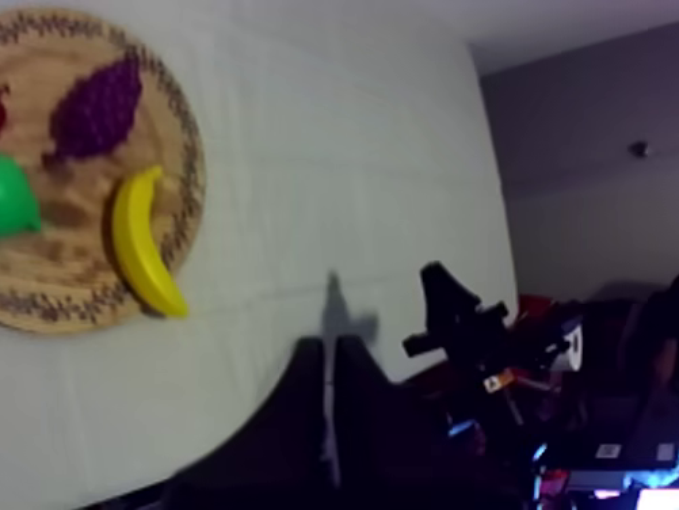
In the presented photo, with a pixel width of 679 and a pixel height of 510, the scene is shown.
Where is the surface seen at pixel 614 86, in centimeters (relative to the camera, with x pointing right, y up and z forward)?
(74.9, 45.7, 122.8)

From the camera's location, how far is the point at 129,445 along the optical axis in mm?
450

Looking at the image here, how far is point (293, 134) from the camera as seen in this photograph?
74.1 cm

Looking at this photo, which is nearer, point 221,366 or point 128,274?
point 128,274

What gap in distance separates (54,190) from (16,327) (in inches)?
5.26

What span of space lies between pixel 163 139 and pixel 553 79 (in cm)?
116.6

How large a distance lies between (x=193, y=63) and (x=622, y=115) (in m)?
1.137

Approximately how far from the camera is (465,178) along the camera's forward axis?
1.148 m

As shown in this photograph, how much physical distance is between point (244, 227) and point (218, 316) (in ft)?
0.395

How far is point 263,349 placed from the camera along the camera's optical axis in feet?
1.996

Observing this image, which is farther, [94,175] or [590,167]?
[590,167]

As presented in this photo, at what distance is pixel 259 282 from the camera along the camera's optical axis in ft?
2.052

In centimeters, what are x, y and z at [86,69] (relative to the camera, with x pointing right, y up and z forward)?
(-26.3, 19.5, 47.8)

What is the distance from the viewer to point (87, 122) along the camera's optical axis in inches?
16.85

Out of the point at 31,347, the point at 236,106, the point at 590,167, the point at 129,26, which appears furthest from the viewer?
the point at 590,167

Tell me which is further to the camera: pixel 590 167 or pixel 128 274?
pixel 590 167

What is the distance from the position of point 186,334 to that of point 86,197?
177mm

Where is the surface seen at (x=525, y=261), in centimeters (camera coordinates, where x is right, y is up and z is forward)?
(53.1, -1.7, 143.7)

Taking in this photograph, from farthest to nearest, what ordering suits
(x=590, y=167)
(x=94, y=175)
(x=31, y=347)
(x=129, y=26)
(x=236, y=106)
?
(x=590, y=167)
(x=236, y=106)
(x=129, y=26)
(x=94, y=175)
(x=31, y=347)

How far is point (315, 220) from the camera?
0.731 meters

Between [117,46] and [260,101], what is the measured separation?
0.241 metres

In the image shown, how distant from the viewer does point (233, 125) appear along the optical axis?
2.166 ft

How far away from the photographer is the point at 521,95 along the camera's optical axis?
1371mm
